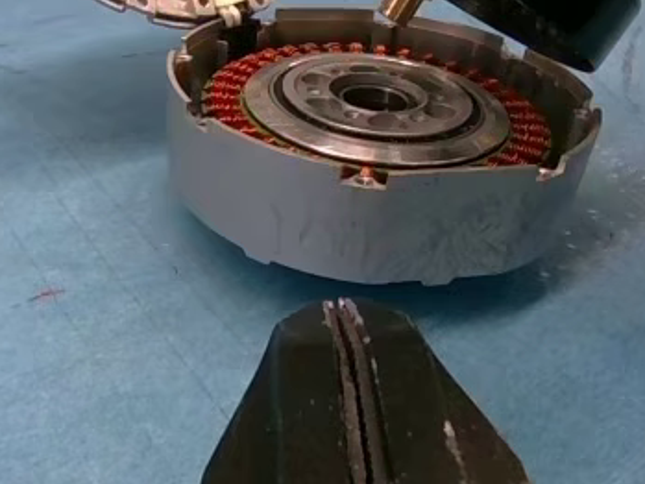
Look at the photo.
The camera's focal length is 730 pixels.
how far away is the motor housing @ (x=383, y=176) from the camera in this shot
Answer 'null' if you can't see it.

134 mm.

